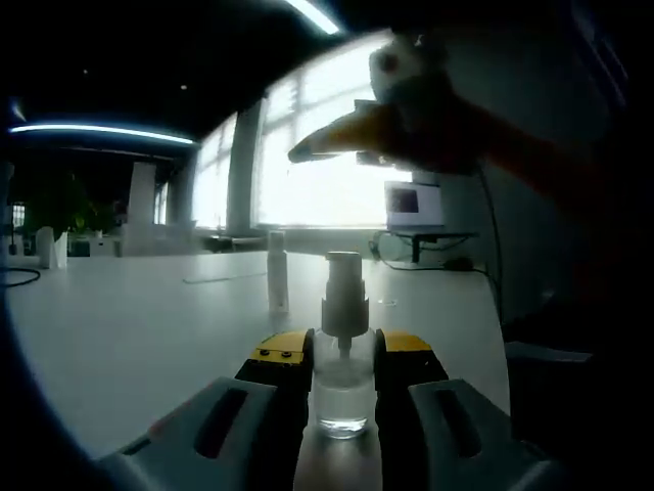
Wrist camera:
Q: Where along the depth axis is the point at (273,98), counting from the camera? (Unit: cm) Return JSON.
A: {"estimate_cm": 220.1}
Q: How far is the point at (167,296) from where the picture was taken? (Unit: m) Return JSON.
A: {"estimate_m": 0.323}
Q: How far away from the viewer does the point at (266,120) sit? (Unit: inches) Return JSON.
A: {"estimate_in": 89.1}
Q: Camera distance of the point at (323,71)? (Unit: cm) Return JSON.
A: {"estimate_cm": 175.0}
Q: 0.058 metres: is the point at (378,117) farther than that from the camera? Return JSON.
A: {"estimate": true}
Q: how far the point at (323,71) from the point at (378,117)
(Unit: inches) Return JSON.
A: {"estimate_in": 93.2}
